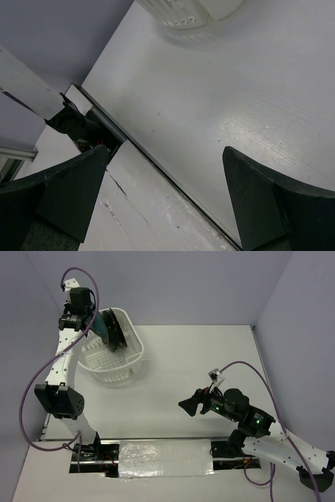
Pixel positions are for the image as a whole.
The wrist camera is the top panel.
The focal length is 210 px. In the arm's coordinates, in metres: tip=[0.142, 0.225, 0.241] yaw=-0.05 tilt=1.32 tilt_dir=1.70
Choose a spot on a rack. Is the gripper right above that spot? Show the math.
Rack: at (178, 12)
Going straight down, the gripper lands at: (250, 181)
Gap right in the image ≈ -0.081 m
Gap up in the image ≈ 0.347 m
Image right, in the arm's axes = (cos(yaw), sin(yaw)) = (cos(-0.05), sin(-0.05)) = (0.999, -0.050)
Image up, in the arm's axes = (-sin(yaw), cos(yaw)) = (0.050, 0.999)
Move = gap right × image right + gap up × image up = -0.081 × (0.999, -0.050) + 0.347 × (0.050, 0.999) = (-0.064, 0.351) m
Goal = tip + move = (0.142, 0.225) + (-0.064, 0.351) = (0.078, 0.576) m
Length of the move = √((-0.064)² + 0.351²) = 0.357 m
Lined up (within 0.02 m)? 0.357 ≥ 0.02, so no
